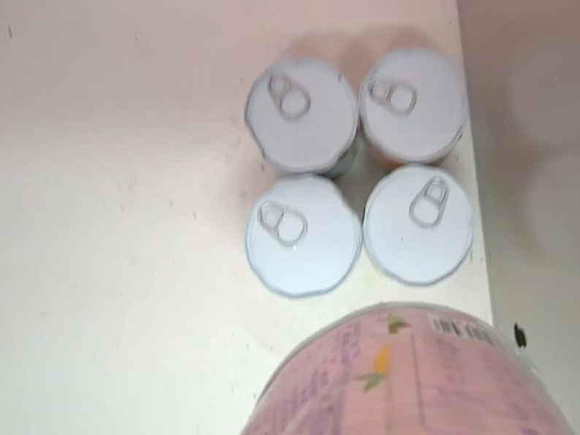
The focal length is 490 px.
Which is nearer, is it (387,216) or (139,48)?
(387,216)

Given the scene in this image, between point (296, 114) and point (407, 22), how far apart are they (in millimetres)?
137

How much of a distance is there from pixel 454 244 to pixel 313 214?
9.4cm

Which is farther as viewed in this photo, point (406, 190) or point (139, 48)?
point (139, 48)

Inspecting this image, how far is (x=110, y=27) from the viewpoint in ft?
1.390

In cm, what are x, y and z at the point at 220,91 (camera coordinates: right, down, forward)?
(-4.9, -9.4, 40.6)

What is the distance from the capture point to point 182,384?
1.277 feet

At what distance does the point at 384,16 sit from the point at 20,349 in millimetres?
358

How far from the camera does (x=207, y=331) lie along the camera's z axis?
1.280 feet

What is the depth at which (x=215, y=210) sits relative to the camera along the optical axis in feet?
1.304

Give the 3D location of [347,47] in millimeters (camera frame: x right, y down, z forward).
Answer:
(49, -130, 394)

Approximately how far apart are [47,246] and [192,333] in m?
0.123

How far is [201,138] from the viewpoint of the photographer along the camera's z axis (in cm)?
40.4

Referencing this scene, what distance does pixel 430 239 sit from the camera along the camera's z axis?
311 millimetres

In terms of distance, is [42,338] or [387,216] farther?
[42,338]

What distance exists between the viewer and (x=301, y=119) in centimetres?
33.2

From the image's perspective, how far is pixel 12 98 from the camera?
0.429 metres
